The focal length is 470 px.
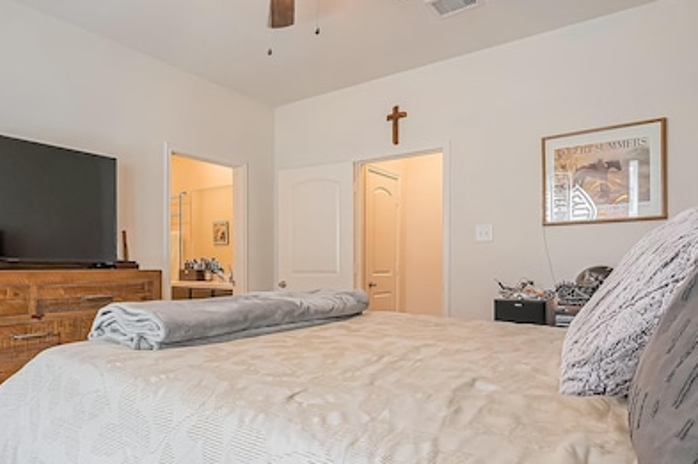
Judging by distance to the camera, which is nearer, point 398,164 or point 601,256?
point 601,256

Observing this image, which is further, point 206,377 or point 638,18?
point 638,18

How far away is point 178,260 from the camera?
19.1 ft

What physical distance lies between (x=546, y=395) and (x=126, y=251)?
10.3ft

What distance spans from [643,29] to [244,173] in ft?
10.5

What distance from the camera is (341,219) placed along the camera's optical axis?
168 inches

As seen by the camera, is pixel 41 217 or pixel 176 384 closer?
pixel 176 384

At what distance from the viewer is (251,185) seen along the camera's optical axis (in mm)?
4492

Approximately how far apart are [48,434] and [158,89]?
323 centimetres

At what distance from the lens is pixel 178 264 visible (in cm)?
580

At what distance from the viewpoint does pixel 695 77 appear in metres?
2.92

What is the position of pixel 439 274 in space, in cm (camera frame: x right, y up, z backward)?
(97, -48, -515)

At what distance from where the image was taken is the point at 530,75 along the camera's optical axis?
136 inches

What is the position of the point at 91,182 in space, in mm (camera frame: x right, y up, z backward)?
(-1679, 315, -2957)

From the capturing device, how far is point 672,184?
294cm

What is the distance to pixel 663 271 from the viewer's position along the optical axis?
2.91 ft

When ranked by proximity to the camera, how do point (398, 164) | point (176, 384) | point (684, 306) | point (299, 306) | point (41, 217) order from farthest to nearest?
point (398, 164)
point (41, 217)
point (299, 306)
point (176, 384)
point (684, 306)

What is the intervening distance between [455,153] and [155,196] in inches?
92.9

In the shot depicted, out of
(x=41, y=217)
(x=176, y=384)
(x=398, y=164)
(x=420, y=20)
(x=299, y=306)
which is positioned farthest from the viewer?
(x=398, y=164)

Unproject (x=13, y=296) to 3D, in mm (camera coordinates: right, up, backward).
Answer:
(-1708, -328, -2254)

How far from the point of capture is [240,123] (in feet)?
14.4

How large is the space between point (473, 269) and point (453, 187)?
651 millimetres

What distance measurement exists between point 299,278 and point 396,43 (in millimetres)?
2212
